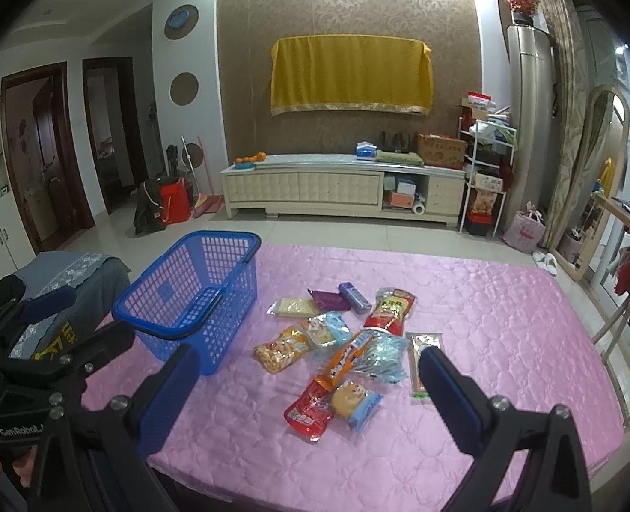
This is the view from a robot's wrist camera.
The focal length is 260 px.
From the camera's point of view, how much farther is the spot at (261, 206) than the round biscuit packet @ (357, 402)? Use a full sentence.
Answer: The front-to-back separation from the round biscuit packet @ (357, 402) back to the spot at (261, 206) is 158.3 cm.
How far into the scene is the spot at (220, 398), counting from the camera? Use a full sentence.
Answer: The camera sees the spot at (220, 398) at a depth of 33.0 cm.
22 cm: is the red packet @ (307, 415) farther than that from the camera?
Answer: yes
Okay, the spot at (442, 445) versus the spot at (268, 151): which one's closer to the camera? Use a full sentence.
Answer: Of the spot at (442, 445) and the spot at (268, 151), the lower depth value goes to the spot at (442, 445).
